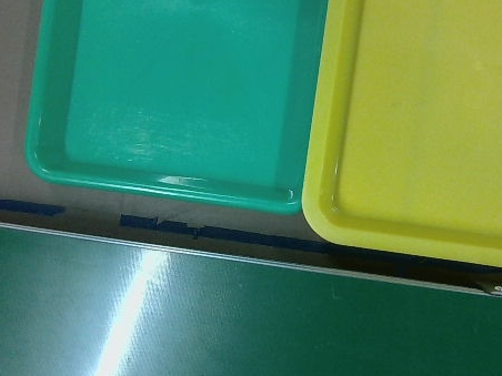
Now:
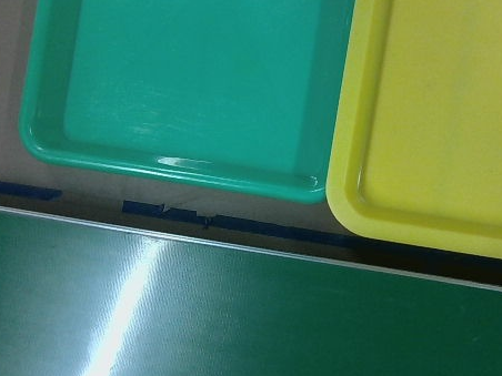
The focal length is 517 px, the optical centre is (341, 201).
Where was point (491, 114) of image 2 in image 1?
[452, 130]
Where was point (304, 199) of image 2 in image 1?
[283, 210]
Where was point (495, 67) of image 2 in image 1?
[455, 86]
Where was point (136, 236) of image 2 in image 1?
[133, 249]
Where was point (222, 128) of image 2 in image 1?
[208, 147]
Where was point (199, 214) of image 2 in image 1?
[189, 226]
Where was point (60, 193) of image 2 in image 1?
[63, 209]
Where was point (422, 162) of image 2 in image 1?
[390, 174]
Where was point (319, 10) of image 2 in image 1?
[294, 38]
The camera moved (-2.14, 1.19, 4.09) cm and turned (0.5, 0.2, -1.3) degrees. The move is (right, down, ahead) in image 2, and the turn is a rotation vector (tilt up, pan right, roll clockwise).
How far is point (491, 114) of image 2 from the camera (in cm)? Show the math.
Same point in image 1: (452, 130)
Lens distortion: small
With the camera's turn undone = (452, 130) rotated by (-0.5, -0.2, 1.3) degrees = (452, 137)
Shift in x = 452 - 491 = -39 px
Pixels from centre = 452 - 341 = 111 px
Depth = (focal length × move right - pixels from centre × move ahead) / shift = (517 × (-2.14) - 111 × 4.09) / (-39) = (-1106.38 - 453.99) / (-39) = -1560.37 / (-39) = 40.0 cm
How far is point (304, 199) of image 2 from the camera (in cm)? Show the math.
Same point in image 1: (283, 210)
Lens distortion: small
With the camera's turn undone = (283, 210) rotated by (-0.5, -0.2, 1.3) degrees = (281, 213)
Shift in x = 281 - 304 = -23 px
Pixels from centre = 281 - 341 = -60 px
Depth = (focal length × move right - pixels from centre × move ahead) / shift = (517 × (-2.14) - (-60) × 4.09) / (-23) = (-1106.38 - (-245.4)) / (-23) = -860.98 / (-23) = 37.4 cm
